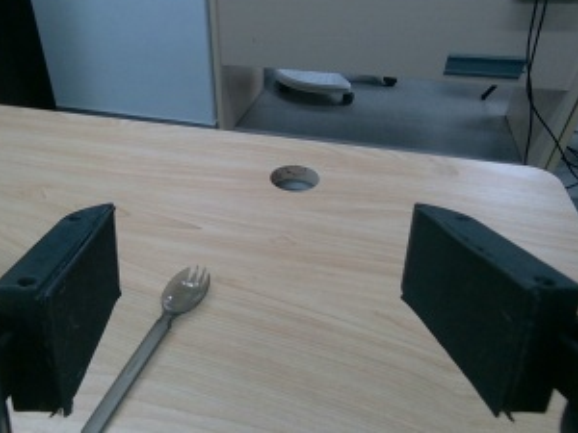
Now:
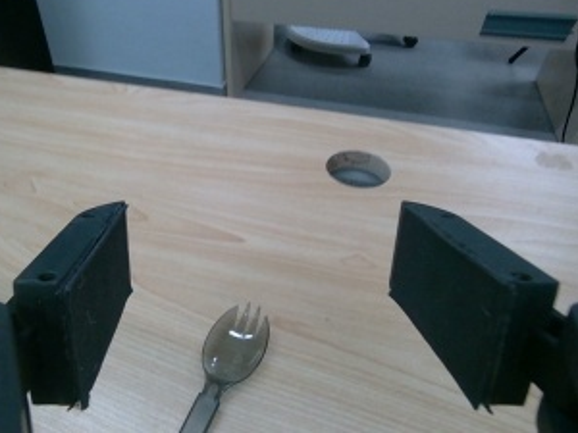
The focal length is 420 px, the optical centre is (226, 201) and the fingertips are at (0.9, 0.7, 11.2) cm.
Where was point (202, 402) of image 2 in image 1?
[158, 326]
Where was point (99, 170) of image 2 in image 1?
[94, 182]
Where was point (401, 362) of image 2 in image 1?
[303, 302]
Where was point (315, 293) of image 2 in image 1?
[248, 261]
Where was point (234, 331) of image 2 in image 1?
[185, 282]
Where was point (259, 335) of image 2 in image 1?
[202, 285]
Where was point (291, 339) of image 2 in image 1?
[226, 289]
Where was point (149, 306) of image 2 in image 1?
[127, 271]
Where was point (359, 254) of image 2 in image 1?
[284, 236]
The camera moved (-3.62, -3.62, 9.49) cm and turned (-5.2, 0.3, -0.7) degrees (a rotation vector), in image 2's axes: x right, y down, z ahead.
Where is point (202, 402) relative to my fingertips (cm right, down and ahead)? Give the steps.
Same point in image 1: (158, 326)
Lens distortion: small
Without the rotation = (158, 326) rotated by (5.2, -0.3, 0.7) degrees = (156, 285)
Disparity in y = 285 − 402 = -117 px
Pixels from centre = 285 − 201 = 84 px
Depth = (focal length × move down − pixels from centre × move ahead) / disparity = (420 × (-3.62) − 84 × 9.49) / (-117) = (-1520.4 − 797.16) / (-117) = -2317.56 / (-117) = 19.8 cm
Right of the camera = (x − centre x) × depth / focal length = (202 − 226) × 19.8 / 420 = -1.1 cm
Down from the camera = (y − centre y) × depth / focal length = (402 − 201) × 19.8 / 420 = 9.5 cm
Offset = (right, down, depth) − fingertips = (-1.1, 9.5, 19.8) − (0.9, 0.7, 11.2) = (-2.0, 8.8, 8.6) cm
Between the fingers? no
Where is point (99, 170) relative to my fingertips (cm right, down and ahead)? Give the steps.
Same point in image 1: (94, 182)
Lens distortion: small
Without the rotation = (94, 182) rotated by (5.2, -0.3, 0.7) degrees = (91, 142)
Disparity in y = 142 − 170 = -28 px
Pixels from centre = 142 − 201 = -59 px
Depth = (focal length × move down − pixels from centre × move ahead) / disparity = (420 × (-3.62) − (-59) × 9.49) / (-28) = (-1520.4 − (-559.91)) / (-28) = -960.49 / (-28) = 34.3 cm
Right of the camera = (x − centre x) × depth / focal length = (99 − 226) × 34.3 / 420 = -10.4 cm
Down from the camera = (y − centre y) × depth / focal length = (170 − 201) × 34.3 / 420 = -2.5 cm
Offset = (right, down, depth) − fingertips = (-10.4, -2.5, 34.3) − (0.9, 0.7, 11.2) = (-11.3, -3.2, 23.1) cm
Between the fingers? no
